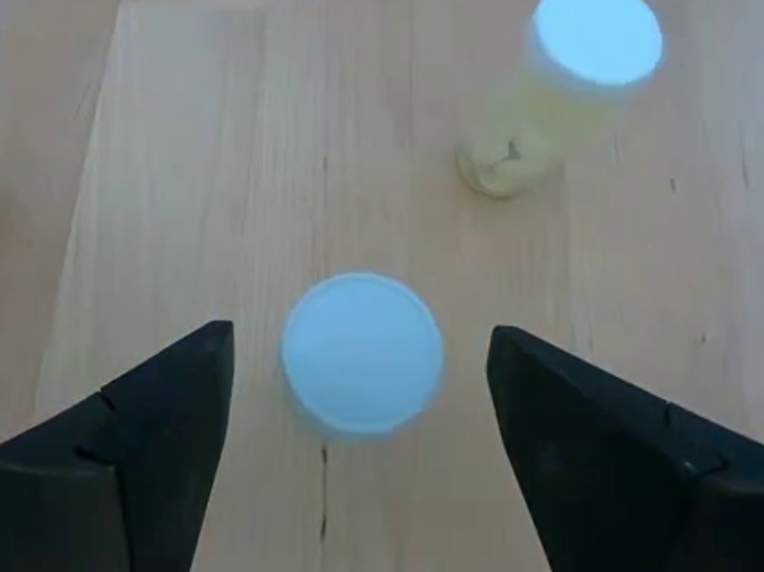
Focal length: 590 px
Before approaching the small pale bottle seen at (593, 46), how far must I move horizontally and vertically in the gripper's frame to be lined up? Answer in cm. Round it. The in-plane displacement from the gripper axis to the small pale bottle seen at (593, 46) amounts to 5 centimeters right and 5 centimeters up.
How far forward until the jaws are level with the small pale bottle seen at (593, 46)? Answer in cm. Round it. The small pale bottle seen at (593, 46) is 3 centimeters ahead.
